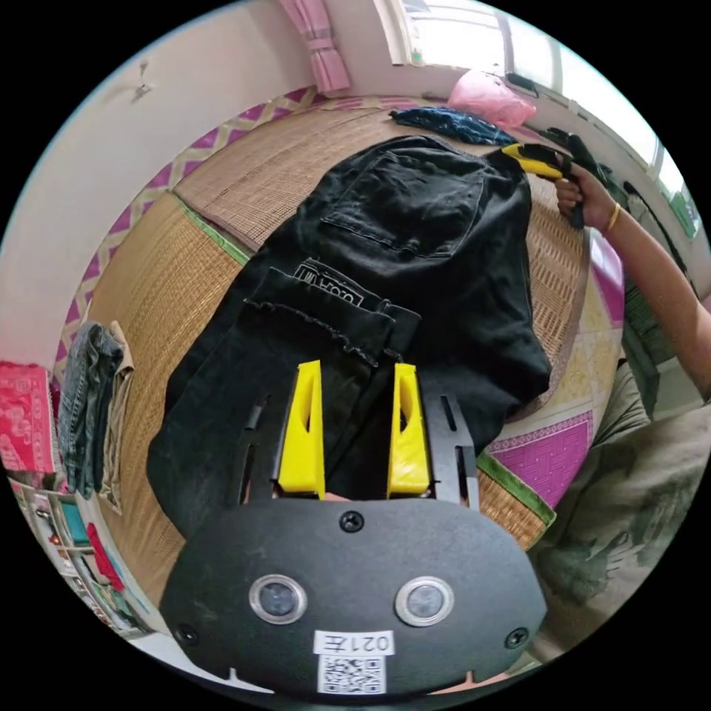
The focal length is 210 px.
Find the distance between the spot at (361, 210) and the camera. -> ~22.7 cm
Is the distance from the camera to the spot at (483, 267) smaller than the distance from the camera to the spot at (361, 232)? -> Yes
Who is nearer to the camera, the spot at (199, 331) or the spot at (398, 314)? -> The spot at (398, 314)
How far is the spot at (294, 486) from where the picture was taken? -> ~6.1 cm
How far away does the spot at (507, 492) sit from the point where this was shot? -> ~13.4 cm
Compute the norm of the vector from the spot at (483, 267) to the spot at (507, 492). -> ~21.5 cm
